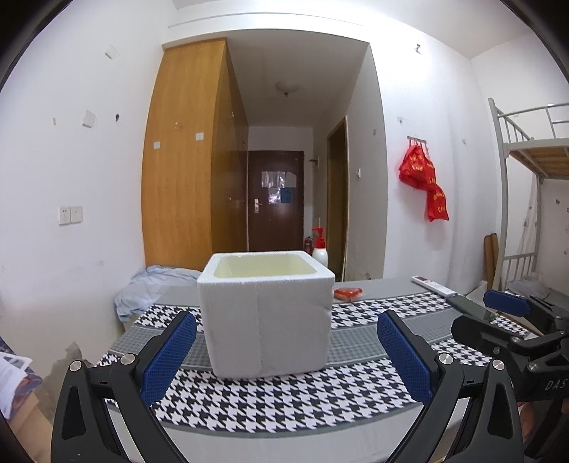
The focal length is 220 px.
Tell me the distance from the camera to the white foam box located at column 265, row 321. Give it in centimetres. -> 26.4 centimetres.
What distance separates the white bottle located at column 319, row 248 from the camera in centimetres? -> 53.6 centimetres.
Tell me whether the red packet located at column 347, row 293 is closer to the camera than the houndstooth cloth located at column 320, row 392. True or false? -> False.
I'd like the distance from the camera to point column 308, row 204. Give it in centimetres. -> 400.9 centimetres.
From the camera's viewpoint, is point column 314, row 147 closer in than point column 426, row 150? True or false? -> False.
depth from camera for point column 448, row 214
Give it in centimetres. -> 149.3 centimetres.
